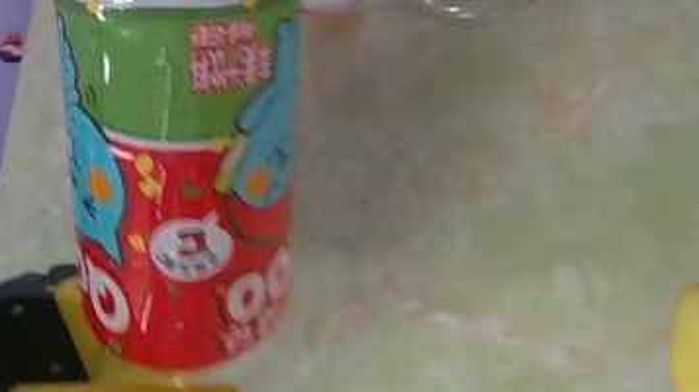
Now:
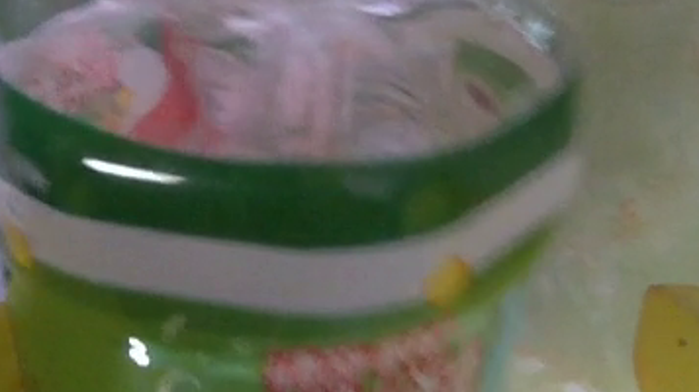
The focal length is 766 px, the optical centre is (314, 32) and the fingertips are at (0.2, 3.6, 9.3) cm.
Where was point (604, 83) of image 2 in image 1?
[461, 88]
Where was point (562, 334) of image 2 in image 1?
[434, 279]
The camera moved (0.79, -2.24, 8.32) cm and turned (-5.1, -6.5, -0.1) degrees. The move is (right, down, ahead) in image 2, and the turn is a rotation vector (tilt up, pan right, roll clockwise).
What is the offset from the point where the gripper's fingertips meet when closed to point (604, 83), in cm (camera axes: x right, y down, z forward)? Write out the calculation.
In image 1: (461, 88)
Lens distortion: small
With the camera's turn undone = (461, 88) rotated by (5.1, 6.5, 0.1) degrees = (553, 21)
Parallax in y = 21 − 83 = -62 px
Pixels from centre = 21 − 32 = -11 px
Depth = (focal length × move down − pixels from centre × move ahead) ÷ parallax = (766 × (-2.24) − (-11) × 8.32) ÷ (-62) = (-1715.84 − (-91.52)) ÷ (-62) = -1624.32 ÷ (-62) = 26.2 cm
Right of the camera = (x − centre x) × depth ÷ focal length = (604 − 314) × 26.2 ÷ 766 = 9.9 cm
Down from the camera = (y − centre y) × depth ÷ focal length = (83 − 32) × 26.2 ÷ 766 = 1.7 cm
From the fingertips = (right, down, depth) − fingertips = (9.9, 1.7, 26.2) − (0.2, 3.6, 9.3) = (9.7, -1.9, 16.9) cm
Between the fingers? no
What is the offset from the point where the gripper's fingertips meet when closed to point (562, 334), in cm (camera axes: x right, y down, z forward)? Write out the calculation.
In image 1: (434, 279)
Lens distortion: small
With the camera's turn undone = (434, 279) rotated by (5.1, 6.5, 0.1) degrees = (521, 211)
Parallax in y = 211 − 334 = -123 px
Pixels from centre = 211 − 32 = 179 px
Depth = (focal length × move down − pixels from centre × move ahead) ÷ parallax = (766 × (-2.24) − 179 × 8.32) ÷ (-123) = (-1715.84 − 1489.28) ÷ (-123) = -3205.12 ÷ (-123) = 26.1 cm
Right of the camera = (x − centre x) × depth ÷ focal length = (562 − 314) × 26.1 ÷ 766 = 8.5 cm
Down from the camera = (y − centre y) × depth ÷ focal length = (334 − 32) × 26.1 ÷ 766 = 10.3 cm
From the fingertips = (right, down, depth) − fingertips = (8.5, 10.3, 26.1) − (0.2, 3.6, 9.3) = (8.3, 6.7, 16.8) cm
Between the fingers? no
